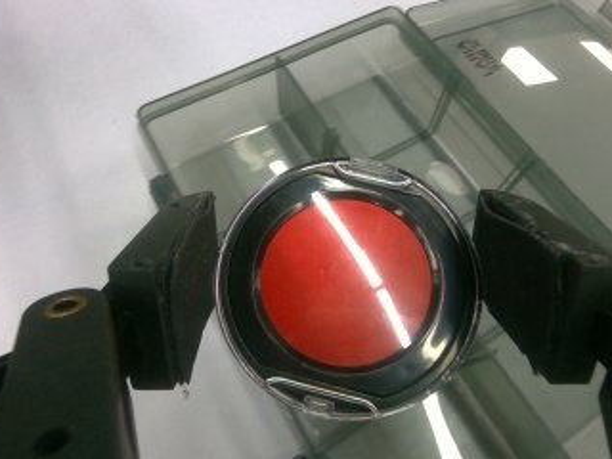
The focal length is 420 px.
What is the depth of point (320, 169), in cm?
9.4
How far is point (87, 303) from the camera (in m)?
0.067
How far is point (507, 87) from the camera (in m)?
0.229
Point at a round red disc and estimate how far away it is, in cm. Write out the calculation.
Position in the image: (345, 270)
Edge pixels: (270, 245), (423, 321)
Size in pixels = √((423 - 270)² + (321 - 245)²) = 171 px
Real size ≈ 3.5 cm
Distance from the camera = focal length · real size / size in pixels = 420 · 3.5 / 171 = 8.6 cm
